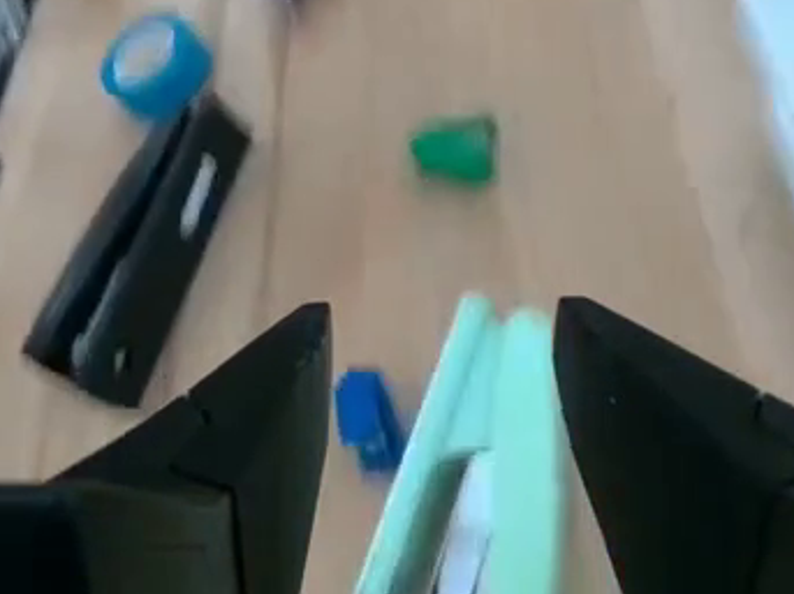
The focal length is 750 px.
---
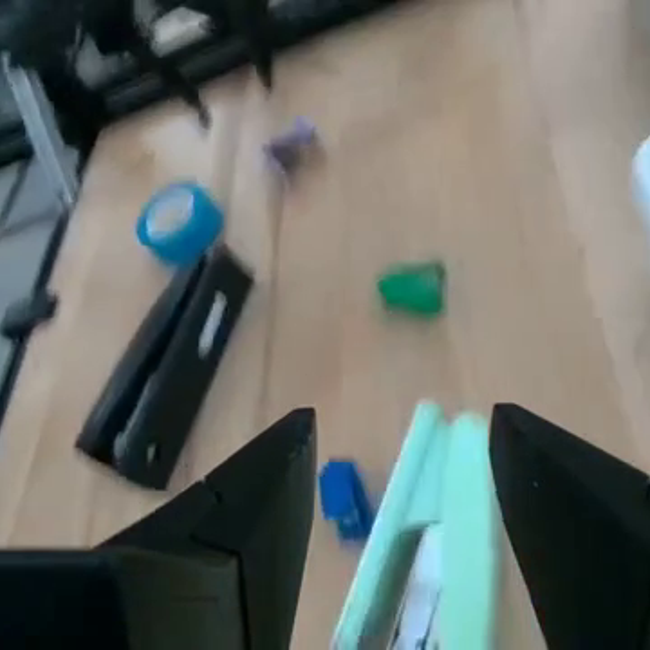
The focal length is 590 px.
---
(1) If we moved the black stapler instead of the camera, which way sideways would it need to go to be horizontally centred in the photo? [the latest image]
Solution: right
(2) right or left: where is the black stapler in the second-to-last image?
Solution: left
